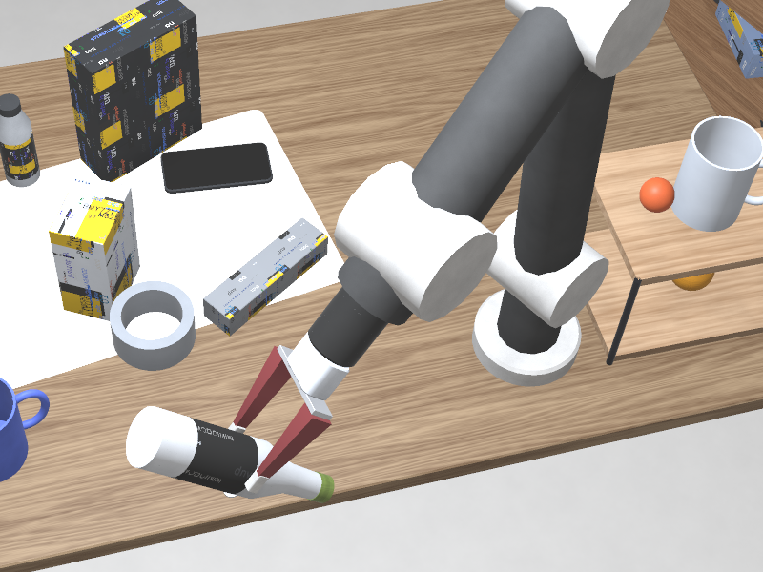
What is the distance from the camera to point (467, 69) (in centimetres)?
215.4

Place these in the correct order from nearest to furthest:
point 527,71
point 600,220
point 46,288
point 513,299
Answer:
point 527,71 → point 513,299 → point 46,288 → point 600,220

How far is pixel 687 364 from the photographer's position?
1.87 metres

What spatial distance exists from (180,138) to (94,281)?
325 mm

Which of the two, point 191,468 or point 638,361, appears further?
point 638,361

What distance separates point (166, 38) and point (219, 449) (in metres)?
0.68

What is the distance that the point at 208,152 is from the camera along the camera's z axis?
2015 mm

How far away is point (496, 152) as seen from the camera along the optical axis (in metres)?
1.32

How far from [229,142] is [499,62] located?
77.9 centimetres

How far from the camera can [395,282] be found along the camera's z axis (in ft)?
4.33

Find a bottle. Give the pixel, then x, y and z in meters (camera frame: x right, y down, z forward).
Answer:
(17, 143), at (-0.475, -0.186, 1.899)

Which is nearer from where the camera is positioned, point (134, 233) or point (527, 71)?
point (527, 71)

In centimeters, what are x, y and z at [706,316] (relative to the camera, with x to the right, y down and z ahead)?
(42.4, 3.9, 189.7)

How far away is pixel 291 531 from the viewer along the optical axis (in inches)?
98.89

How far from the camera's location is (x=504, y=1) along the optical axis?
7.366ft

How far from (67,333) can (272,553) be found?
79.2cm

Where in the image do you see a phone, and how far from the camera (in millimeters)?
[216,168], 1999 millimeters

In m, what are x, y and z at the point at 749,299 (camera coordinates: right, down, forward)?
(0.485, 0.018, 1.917)

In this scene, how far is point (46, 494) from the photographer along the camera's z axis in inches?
66.92
